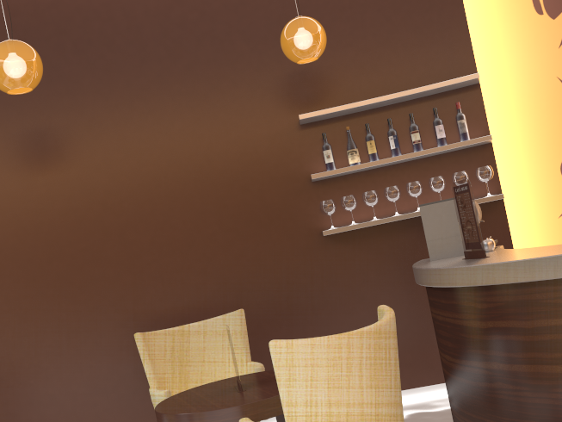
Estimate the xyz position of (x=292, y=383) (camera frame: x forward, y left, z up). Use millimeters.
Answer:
(2934, -44, -670)

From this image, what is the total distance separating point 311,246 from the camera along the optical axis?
230 inches

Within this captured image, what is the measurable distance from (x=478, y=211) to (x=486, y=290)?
0.99 metres

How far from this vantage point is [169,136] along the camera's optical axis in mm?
5810

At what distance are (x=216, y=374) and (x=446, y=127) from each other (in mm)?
2490

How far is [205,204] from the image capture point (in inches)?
229

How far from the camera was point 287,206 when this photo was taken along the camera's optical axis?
585cm

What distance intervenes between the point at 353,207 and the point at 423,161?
65 centimetres

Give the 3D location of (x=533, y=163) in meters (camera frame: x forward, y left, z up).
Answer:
(6.29, -2.06, 0.39)

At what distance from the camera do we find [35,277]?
5514mm

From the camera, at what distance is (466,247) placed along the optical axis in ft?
13.4

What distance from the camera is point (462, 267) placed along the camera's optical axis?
11.9 feet

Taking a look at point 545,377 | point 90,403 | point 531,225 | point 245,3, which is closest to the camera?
point 545,377

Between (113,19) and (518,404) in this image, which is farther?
(113,19)

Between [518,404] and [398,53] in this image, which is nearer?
[518,404]

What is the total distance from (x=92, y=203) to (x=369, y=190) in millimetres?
2083

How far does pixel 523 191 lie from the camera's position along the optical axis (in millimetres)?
6335

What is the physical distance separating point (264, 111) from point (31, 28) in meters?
1.82

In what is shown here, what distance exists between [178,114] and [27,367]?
217 cm

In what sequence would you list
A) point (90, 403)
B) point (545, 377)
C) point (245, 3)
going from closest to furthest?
1. point (545, 377)
2. point (90, 403)
3. point (245, 3)

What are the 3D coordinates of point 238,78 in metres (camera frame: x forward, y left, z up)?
(5.89, 0.32, 1.01)

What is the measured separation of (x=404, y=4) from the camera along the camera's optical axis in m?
5.80

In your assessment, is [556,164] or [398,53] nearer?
[398,53]
